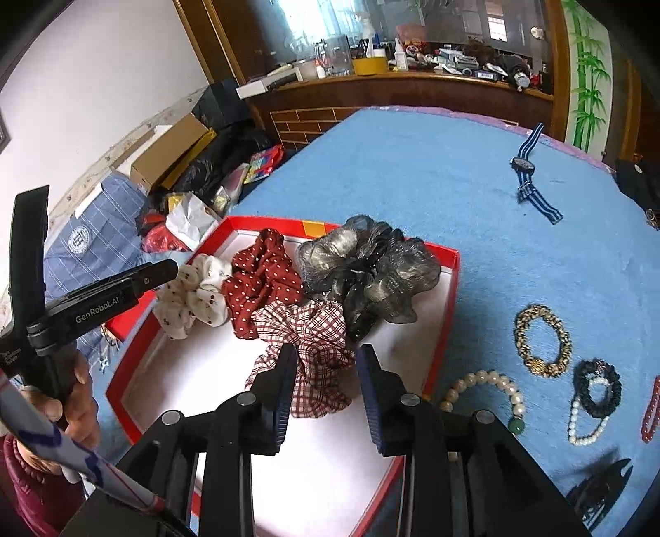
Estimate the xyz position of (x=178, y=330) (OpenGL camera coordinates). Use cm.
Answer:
(-13.6, -4.1, -20.4)

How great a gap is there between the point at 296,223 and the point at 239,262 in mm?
69

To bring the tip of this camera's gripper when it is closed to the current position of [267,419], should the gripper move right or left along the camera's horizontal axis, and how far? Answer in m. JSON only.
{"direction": "left", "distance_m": 0.020}

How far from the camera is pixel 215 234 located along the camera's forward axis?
28.5cm

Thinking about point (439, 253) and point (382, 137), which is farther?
point (382, 137)

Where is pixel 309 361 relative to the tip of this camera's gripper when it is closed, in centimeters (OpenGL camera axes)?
(-1.1, -0.9, -1.7)

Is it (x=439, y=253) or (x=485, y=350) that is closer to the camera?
(x=485, y=350)

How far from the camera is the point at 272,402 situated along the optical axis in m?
0.08

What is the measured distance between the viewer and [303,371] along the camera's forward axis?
14.8cm

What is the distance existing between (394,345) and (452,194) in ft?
0.68

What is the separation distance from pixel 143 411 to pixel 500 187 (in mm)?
495

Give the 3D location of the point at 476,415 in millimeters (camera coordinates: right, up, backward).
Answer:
(50, -43, -65)

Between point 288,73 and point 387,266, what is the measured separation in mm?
1057

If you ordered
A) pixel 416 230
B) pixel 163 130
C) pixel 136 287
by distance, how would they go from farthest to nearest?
pixel 163 130 → pixel 416 230 → pixel 136 287

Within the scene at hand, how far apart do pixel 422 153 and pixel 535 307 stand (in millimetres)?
290

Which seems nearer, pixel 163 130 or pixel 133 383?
pixel 133 383

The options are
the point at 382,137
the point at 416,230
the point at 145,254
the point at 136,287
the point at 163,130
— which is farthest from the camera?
the point at 163,130

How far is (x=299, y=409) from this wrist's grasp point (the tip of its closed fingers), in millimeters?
42

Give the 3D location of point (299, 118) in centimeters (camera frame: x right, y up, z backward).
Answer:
(-10.6, 67.5, -86.2)

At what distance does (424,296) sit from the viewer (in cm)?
19.1

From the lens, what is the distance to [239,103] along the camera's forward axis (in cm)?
96.0

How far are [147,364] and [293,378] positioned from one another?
8.71 inches

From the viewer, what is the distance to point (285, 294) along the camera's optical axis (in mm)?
198

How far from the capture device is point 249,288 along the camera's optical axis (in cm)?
20.2

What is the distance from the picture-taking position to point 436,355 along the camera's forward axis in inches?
5.86

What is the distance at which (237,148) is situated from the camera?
947 mm

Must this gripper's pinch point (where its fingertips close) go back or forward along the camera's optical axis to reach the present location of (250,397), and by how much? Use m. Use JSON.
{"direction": "back", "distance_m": 0.053}
